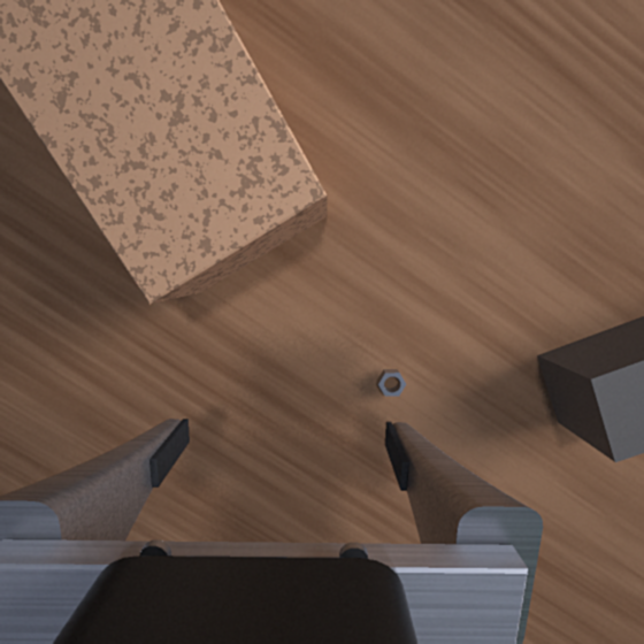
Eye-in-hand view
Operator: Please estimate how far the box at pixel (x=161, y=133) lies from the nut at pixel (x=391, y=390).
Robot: 15.3 cm
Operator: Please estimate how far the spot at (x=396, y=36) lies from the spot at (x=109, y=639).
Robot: 21.8 cm
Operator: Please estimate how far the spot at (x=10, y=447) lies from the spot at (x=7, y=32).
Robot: 20.4 cm
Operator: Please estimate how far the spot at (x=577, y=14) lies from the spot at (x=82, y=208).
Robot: 25.5 cm
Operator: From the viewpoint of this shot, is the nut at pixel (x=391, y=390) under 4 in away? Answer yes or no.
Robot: No
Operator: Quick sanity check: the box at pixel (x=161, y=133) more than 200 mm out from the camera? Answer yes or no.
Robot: No
